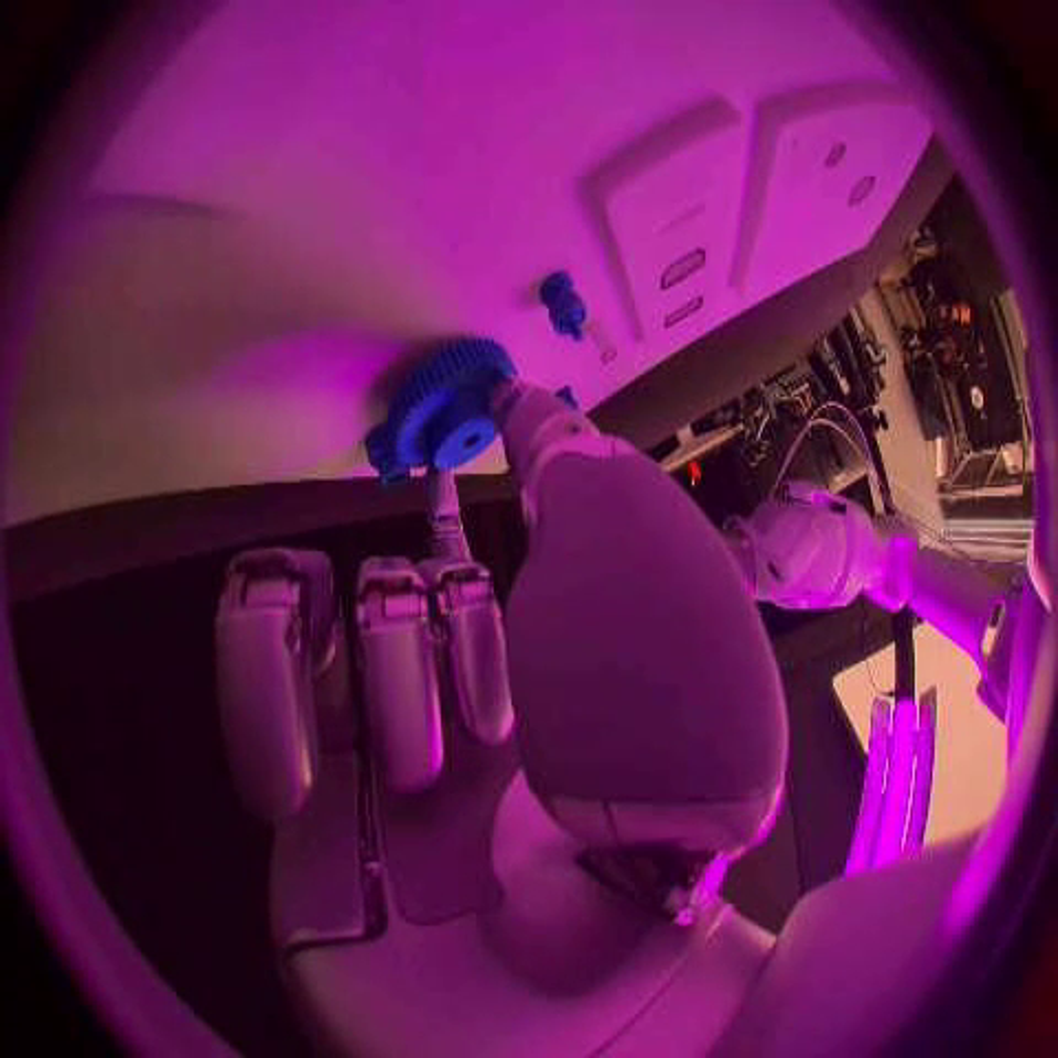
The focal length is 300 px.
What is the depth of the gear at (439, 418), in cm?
12.9
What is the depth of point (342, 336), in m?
0.080
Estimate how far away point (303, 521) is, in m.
0.196
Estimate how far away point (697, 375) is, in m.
0.281
